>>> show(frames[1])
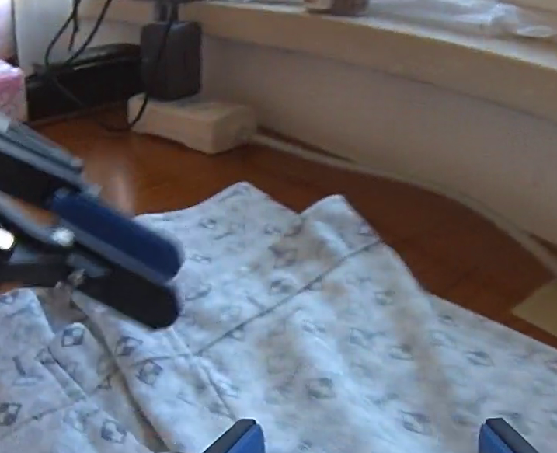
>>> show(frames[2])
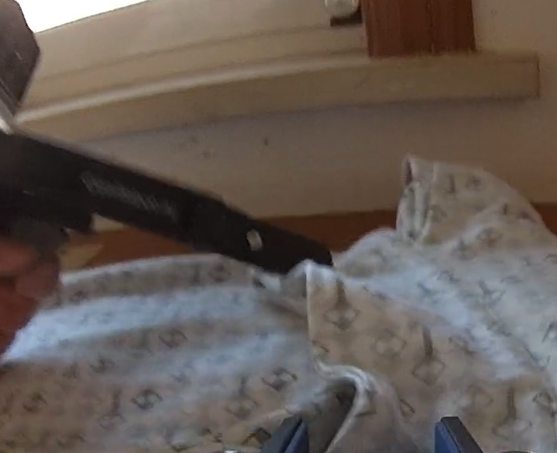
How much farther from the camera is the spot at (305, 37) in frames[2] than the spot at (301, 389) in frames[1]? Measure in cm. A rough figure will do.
21 centimetres
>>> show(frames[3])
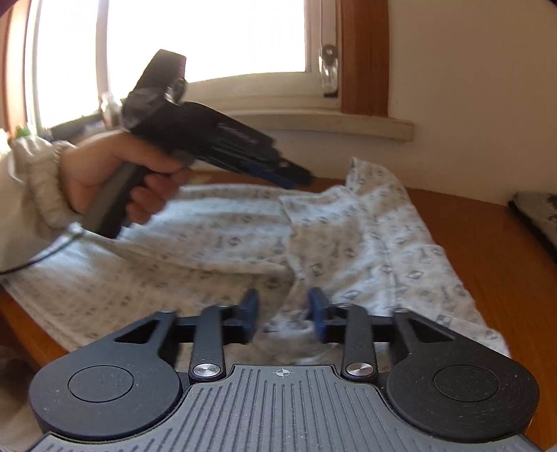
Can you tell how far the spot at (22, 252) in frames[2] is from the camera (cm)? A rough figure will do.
19 centimetres
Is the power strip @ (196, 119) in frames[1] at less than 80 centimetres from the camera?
yes
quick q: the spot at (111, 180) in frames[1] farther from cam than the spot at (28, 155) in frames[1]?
yes
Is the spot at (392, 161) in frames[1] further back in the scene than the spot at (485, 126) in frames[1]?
yes
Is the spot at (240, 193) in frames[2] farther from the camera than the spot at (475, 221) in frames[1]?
yes
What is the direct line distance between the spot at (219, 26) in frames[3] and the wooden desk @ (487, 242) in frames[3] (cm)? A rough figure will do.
63 centimetres
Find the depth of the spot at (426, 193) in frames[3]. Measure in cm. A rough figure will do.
42 centimetres
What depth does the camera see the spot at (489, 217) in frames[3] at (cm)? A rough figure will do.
34 centimetres
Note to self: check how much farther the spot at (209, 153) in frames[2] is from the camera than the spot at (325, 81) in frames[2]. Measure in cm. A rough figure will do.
6 centimetres
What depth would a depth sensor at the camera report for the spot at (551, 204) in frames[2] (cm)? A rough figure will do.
38 centimetres
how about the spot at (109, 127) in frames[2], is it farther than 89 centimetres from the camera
no
